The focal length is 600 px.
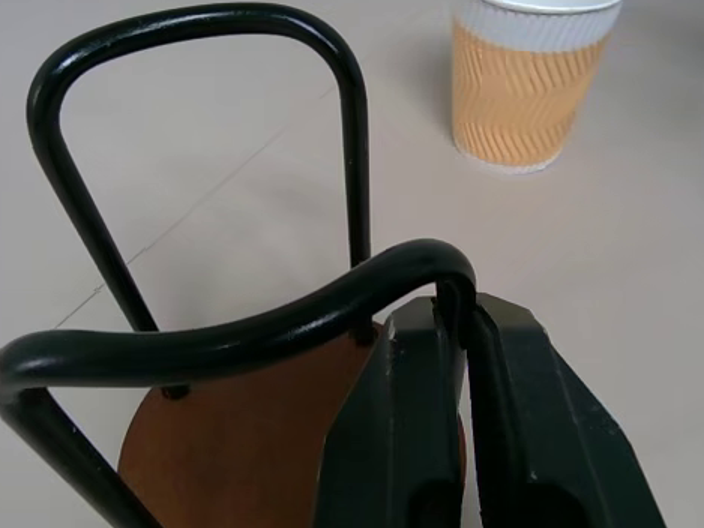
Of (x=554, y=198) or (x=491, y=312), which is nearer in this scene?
(x=491, y=312)

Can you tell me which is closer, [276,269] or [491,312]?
[491,312]

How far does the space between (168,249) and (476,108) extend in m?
0.15

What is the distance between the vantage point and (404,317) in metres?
0.08

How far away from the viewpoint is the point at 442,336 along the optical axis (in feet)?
0.25

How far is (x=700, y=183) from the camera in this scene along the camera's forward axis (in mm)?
272

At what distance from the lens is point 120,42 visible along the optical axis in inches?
4.04

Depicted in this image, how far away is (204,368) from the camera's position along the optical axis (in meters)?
0.06

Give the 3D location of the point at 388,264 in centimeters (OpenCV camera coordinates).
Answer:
(0.4, 0.0, 7.1)

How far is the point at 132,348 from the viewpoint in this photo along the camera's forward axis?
0.07 meters

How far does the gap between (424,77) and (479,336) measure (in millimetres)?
284

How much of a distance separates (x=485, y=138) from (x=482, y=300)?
20.1 cm

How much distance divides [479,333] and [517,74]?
0.619 ft

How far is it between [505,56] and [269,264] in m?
0.13

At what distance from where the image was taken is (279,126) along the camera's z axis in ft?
1.03

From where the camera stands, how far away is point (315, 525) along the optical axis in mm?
57

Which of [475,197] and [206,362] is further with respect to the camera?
[475,197]

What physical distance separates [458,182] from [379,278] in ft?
0.73

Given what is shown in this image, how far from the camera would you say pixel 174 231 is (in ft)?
0.88

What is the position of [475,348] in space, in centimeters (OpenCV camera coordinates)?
(1.7, 1.2, 8.2)

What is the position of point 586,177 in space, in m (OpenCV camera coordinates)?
(0.113, -0.042, 0.280)
